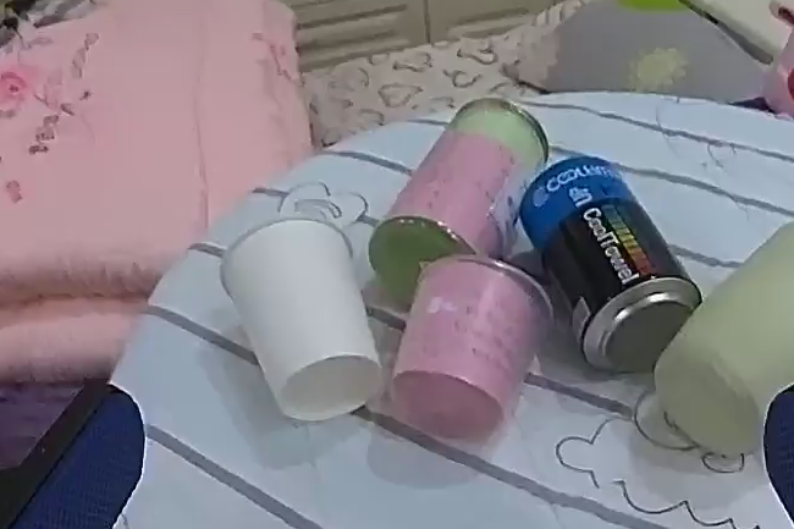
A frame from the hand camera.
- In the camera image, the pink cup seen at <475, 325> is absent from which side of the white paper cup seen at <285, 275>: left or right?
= left
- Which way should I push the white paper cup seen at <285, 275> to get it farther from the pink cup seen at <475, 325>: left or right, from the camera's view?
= left
